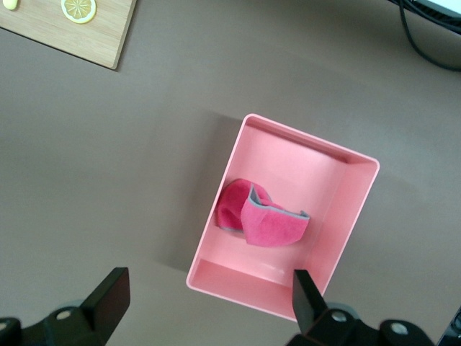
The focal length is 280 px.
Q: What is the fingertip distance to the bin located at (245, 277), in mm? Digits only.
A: 440
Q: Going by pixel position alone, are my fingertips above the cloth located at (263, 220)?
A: no
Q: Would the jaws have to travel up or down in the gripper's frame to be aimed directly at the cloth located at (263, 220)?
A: down
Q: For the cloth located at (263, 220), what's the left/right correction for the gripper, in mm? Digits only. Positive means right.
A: 68
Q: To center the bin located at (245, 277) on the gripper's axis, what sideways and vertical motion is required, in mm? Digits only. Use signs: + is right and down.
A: [41, 201]
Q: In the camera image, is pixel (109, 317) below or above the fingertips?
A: below
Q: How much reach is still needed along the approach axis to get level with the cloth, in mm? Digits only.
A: 320
